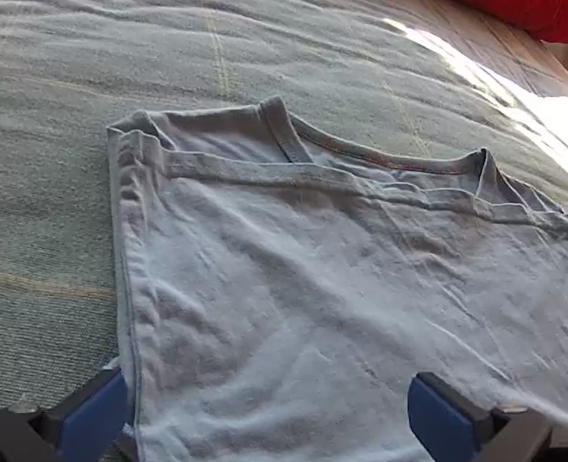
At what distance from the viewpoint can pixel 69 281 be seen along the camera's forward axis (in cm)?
21.7

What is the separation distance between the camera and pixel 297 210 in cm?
29.5

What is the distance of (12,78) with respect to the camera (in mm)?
287

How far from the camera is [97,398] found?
4.32 inches

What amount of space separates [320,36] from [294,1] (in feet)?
0.23

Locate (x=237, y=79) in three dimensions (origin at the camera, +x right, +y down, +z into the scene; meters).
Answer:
(-0.032, -0.105, 0.367)

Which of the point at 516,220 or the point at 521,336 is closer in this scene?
the point at 521,336

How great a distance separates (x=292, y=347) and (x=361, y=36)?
39.5 centimetres

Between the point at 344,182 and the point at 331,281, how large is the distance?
0.08 metres

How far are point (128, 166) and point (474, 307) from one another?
8.05 inches

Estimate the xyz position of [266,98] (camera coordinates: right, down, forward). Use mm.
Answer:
(-12, -91, 365)

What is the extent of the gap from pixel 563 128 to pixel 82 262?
62.1cm

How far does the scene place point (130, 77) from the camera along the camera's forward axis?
328 mm

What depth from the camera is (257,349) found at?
0.22 metres

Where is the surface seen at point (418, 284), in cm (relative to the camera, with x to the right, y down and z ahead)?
(7.5, 2.9, 29.5)

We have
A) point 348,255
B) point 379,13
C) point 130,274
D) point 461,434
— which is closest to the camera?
point 461,434

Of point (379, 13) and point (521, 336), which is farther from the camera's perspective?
point (379, 13)

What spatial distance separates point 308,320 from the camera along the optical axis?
0.796ft

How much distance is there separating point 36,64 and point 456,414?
31.0cm

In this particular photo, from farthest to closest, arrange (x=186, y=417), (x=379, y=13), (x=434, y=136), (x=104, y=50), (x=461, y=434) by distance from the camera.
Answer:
1. (x=379, y=13)
2. (x=434, y=136)
3. (x=104, y=50)
4. (x=186, y=417)
5. (x=461, y=434)

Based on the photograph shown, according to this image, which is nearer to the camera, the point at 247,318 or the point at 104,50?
the point at 247,318

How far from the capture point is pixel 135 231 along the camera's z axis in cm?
23.5

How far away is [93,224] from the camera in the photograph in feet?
0.80
